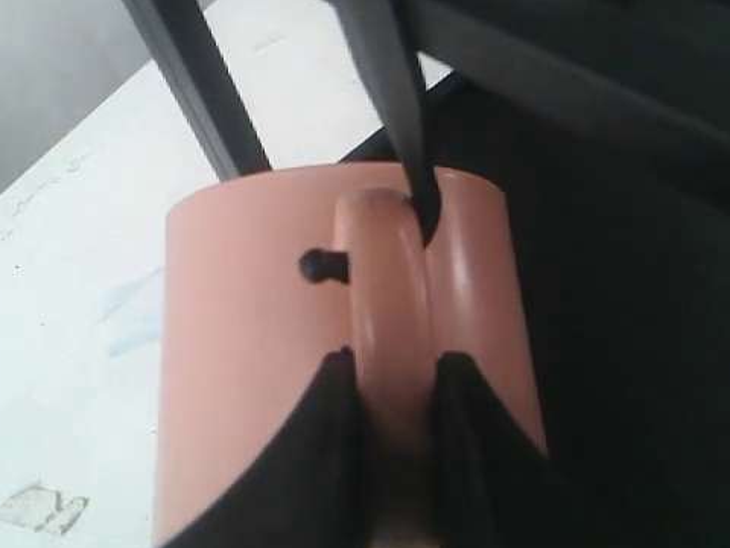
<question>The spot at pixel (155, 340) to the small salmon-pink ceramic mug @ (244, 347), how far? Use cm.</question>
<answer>roughly 36.7 centimetres</answer>
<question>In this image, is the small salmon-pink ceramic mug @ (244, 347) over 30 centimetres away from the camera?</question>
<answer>no</answer>
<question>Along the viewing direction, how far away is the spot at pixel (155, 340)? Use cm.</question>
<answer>I'd estimate 47.6 centimetres.</answer>
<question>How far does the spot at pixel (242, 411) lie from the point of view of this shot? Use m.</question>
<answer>About 0.127 metres from the camera.</answer>
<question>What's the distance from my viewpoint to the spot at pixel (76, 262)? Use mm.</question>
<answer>Approximately 531 millimetres.</answer>
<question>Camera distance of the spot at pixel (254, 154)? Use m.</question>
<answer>Roughly 0.182 metres from the viewpoint.</answer>
